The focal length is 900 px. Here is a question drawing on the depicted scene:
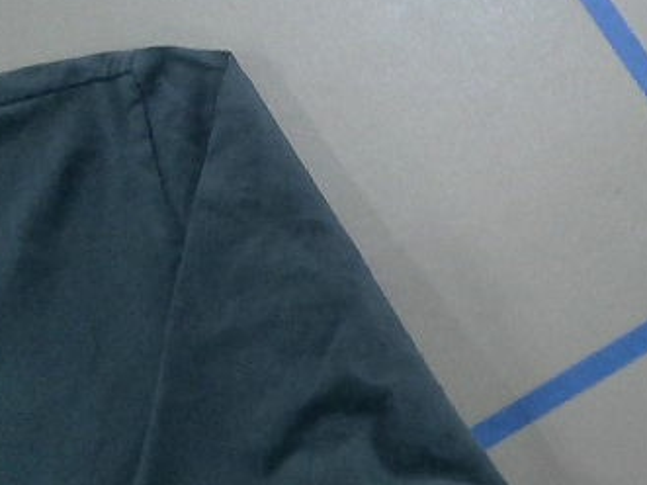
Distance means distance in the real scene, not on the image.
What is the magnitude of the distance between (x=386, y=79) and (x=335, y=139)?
32 mm

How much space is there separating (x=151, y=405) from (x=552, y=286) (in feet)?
0.526

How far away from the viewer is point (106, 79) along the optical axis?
0.391 meters

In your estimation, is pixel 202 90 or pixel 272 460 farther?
pixel 202 90

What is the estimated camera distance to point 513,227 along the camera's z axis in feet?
1.127

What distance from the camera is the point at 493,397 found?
0.334 meters

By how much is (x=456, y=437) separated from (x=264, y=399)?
0.072 meters

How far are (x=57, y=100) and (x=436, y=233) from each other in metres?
0.173

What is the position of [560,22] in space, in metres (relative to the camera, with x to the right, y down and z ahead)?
(0.094, -0.088, 0.353)

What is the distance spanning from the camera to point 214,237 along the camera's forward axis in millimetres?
360

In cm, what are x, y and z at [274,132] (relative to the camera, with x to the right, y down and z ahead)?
(-1.9, -4.4, 36.4)

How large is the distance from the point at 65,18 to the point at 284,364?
0.187 metres

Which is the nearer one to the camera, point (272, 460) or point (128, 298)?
point (272, 460)

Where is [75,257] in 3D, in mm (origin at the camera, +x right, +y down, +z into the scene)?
(-101, 6, 382)

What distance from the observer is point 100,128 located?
389 millimetres

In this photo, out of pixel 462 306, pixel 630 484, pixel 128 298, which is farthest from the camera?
pixel 128 298

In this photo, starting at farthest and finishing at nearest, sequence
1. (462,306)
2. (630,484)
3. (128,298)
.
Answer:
(128,298), (462,306), (630,484)

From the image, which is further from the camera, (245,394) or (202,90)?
(202,90)

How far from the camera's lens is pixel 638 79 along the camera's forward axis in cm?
34.1

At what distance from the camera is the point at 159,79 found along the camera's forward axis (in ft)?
1.258

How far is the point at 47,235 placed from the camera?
1.267 ft

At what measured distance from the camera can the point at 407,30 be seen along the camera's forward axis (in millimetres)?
369

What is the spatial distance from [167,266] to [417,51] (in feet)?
0.435
